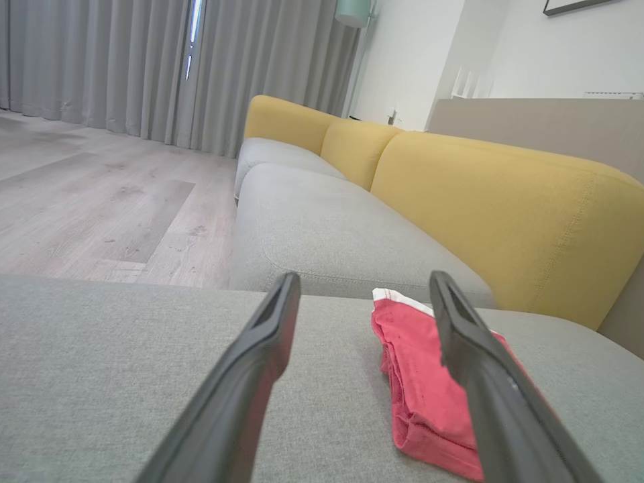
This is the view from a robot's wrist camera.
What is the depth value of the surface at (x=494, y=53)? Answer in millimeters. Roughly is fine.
1736 millimeters

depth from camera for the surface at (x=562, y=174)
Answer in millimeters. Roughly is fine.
679 millimeters

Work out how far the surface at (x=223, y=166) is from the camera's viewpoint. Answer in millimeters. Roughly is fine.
2927 millimeters

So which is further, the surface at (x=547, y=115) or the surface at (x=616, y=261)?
the surface at (x=547, y=115)

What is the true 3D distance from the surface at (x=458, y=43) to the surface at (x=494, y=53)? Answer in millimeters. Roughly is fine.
233 millimeters

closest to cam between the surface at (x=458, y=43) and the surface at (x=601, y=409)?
the surface at (x=601, y=409)

